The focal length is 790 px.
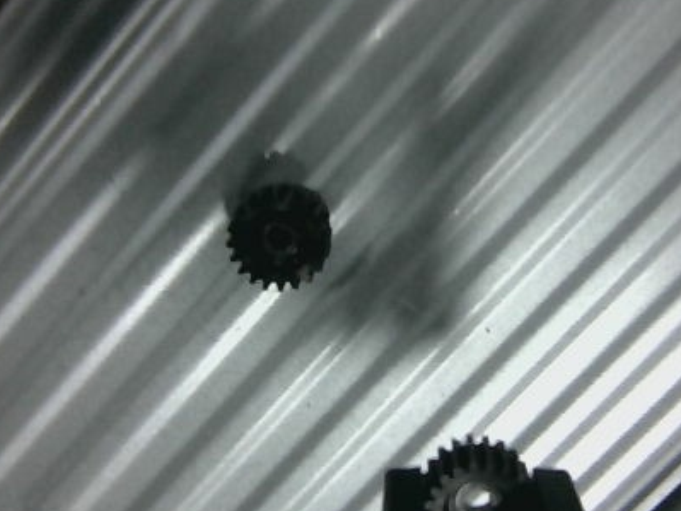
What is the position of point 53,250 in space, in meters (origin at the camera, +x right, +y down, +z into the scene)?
(-0.061, -0.001, 0.177)

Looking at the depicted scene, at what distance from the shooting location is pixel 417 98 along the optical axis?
168 millimetres

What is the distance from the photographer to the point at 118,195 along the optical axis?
174 millimetres

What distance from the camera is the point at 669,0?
162mm

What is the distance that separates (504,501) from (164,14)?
0.380ft

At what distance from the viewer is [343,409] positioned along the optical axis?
189 mm

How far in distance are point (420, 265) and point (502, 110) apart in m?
0.04

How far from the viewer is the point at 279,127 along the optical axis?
0.17 meters

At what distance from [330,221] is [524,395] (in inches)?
2.50

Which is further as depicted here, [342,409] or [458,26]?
[342,409]

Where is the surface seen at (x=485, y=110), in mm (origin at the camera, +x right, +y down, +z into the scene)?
(31, -31, 169)

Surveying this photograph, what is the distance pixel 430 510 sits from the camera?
14.3cm

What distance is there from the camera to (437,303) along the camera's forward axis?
0.18 metres

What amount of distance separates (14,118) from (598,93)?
0.12 meters

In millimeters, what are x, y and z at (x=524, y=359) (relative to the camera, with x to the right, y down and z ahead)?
(44, 25, 186)

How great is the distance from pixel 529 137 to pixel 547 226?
21 mm

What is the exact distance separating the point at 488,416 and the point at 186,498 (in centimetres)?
7.5

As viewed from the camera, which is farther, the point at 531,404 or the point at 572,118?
the point at 531,404

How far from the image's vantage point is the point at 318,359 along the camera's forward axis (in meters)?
0.18

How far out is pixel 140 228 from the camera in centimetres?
17.6

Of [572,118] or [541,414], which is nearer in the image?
[572,118]
